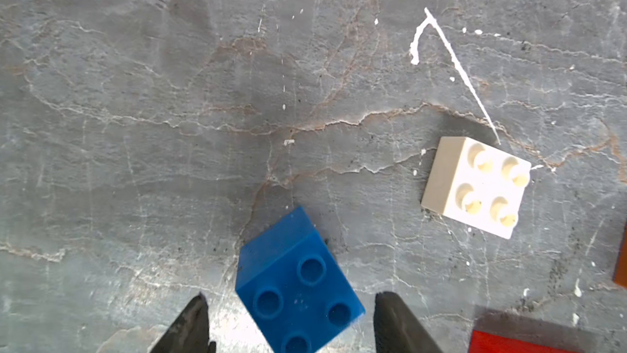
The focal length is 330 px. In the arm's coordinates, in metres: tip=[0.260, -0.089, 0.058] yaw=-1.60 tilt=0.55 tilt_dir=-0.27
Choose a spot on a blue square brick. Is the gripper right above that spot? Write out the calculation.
Blue square brick: at (301, 300)
Where the gripper would land: (293, 311)
Offset right in the image ≈ 0.003 m
Offset up in the image ≈ 0.003 m
Image right, in the arm's axes = (cos(yaw), sin(yaw)) = (cos(-1.60), sin(-1.60)) = (-0.029, -1.000)
Image up, in the arm's axes = (-sin(yaw), cos(yaw)) = (1.000, -0.029)
Move = offset right × image right + offset up × image up = 0.003 × (-0.029, -1.000) + 0.003 × (1.000, -0.029) = (0.003, -0.003) m
Target = tip + move = (0.260, -0.089) + (0.003, -0.003) = (0.263, -0.092) m
Length of the move = √(0.003² + (-0.003)²) = 0.004 m
Lined up (within 0.02 m)? 0.004 < 0.02, so yes
